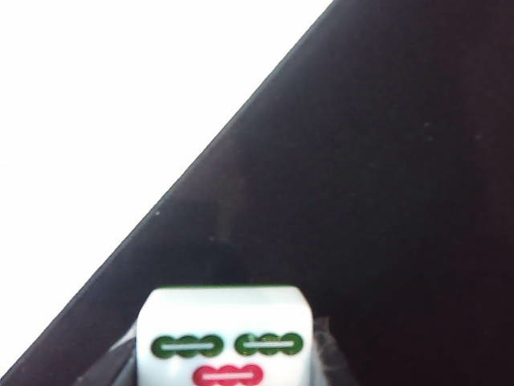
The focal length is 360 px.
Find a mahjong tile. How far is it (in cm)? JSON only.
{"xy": [222, 338], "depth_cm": 9.3}
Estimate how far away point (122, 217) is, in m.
0.129
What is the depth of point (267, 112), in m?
0.115
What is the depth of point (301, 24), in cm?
11.4
